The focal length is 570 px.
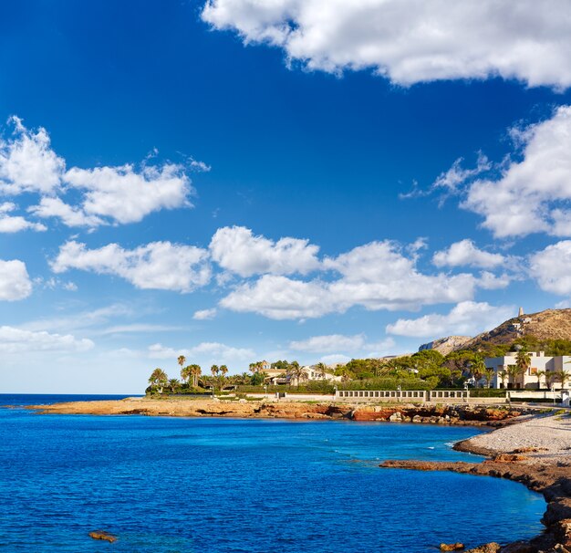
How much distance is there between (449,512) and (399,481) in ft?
35.0

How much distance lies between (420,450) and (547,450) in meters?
14.5

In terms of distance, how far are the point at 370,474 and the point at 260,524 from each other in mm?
18231

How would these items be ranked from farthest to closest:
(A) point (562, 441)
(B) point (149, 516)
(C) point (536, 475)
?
(A) point (562, 441) → (C) point (536, 475) → (B) point (149, 516)

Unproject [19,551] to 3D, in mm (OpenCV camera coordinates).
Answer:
(-12741, 13178, 27234)

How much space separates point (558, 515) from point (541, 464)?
20.6m

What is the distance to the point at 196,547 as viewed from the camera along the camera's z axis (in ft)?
91.8

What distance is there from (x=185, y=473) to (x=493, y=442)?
34454mm

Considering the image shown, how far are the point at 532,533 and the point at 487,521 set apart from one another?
312 centimetres

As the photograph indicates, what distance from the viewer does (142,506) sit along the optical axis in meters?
37.2

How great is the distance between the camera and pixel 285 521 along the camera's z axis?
33.4 m

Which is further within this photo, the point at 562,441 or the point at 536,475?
the point at 562,441

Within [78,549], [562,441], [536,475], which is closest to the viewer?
[78,549]

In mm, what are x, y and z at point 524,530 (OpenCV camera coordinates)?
(12683, 13507, 30219)

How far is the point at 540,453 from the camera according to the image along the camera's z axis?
170ft

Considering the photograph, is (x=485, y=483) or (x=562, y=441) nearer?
(x=485, y=483)

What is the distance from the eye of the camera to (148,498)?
3969 centimetres

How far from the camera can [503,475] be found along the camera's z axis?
4512 centimetres

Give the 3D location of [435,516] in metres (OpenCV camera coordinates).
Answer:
(8.98, 14.34, 34.03)

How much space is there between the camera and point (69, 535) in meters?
30.0

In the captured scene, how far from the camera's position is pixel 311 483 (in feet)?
150

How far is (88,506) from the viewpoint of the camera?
3712 centimetres
